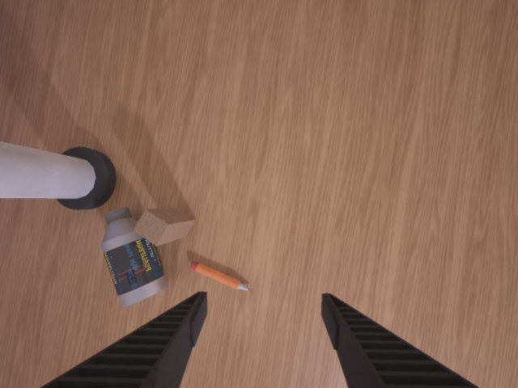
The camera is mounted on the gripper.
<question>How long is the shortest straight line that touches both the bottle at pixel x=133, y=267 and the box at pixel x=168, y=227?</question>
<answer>17 millimetres</answer>
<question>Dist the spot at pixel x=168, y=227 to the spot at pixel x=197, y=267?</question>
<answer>88 millimetres</answer>
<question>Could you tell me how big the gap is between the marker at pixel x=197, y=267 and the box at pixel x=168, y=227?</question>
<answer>35 millimetres</answer>
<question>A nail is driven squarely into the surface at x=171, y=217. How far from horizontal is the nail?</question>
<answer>0°</answer>
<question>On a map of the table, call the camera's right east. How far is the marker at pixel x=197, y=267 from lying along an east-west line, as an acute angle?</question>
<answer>22°</answer>
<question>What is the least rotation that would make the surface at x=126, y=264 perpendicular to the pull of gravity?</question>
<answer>18°</answer>
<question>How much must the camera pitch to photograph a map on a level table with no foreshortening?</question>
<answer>6°</answer>
